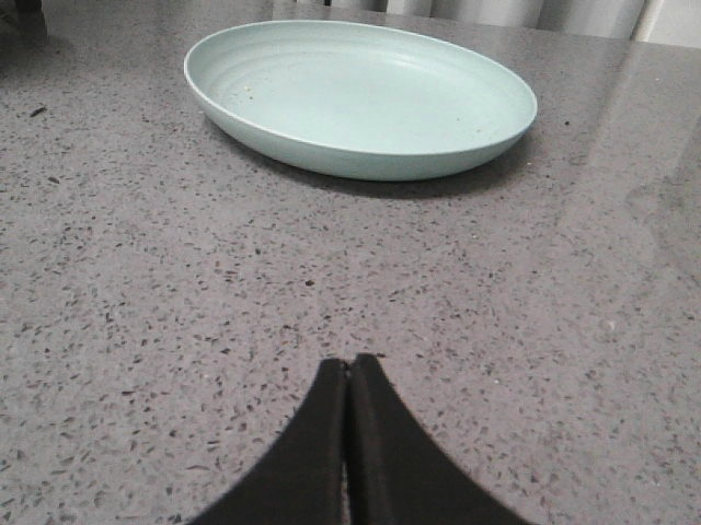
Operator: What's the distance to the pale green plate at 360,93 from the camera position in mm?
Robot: 355 millimeters
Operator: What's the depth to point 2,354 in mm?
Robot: 163 millimeters
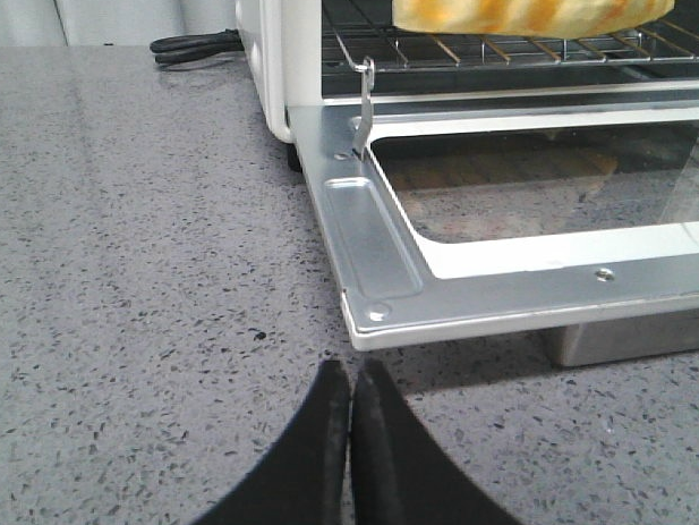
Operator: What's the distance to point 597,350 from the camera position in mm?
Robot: 188 millimeters
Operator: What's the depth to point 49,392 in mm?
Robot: 183 millimeters
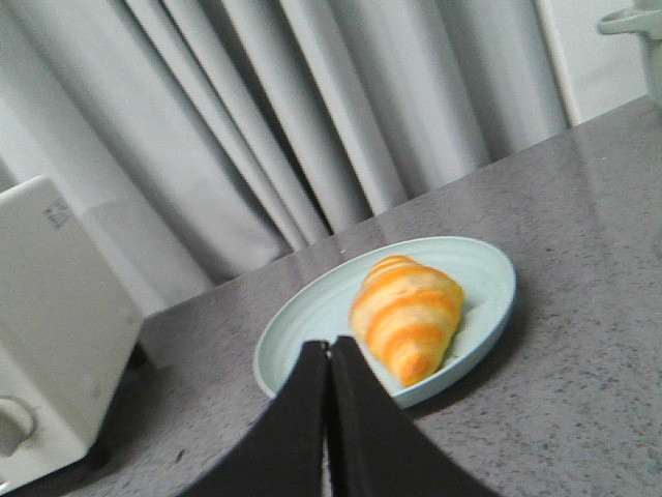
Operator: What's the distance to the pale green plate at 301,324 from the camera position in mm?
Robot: 441 millimeters
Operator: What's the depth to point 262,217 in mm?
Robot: 653 millimeters
